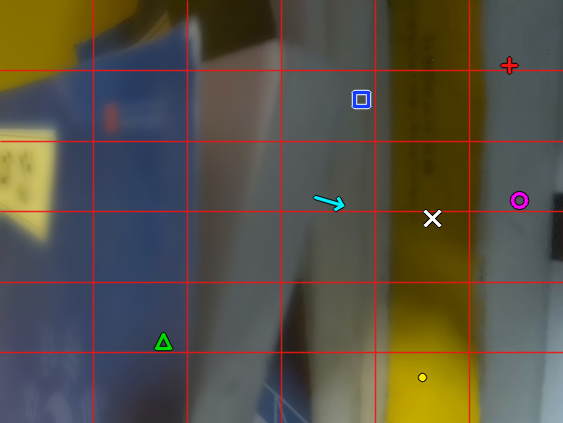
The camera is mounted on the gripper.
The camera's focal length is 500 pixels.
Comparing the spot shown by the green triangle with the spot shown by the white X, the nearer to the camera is the spot shown by the green triangle.
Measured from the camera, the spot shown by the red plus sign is 4.4 inches away.
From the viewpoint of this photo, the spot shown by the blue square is 4.8 inches away.
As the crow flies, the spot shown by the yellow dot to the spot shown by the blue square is 2.3 inches.
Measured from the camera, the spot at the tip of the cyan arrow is 4.8 inches away.
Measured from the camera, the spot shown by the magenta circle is 4.5 inches away.
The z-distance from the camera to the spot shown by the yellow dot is 4.9 inches.
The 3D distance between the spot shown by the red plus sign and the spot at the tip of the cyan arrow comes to 1.5 inches.
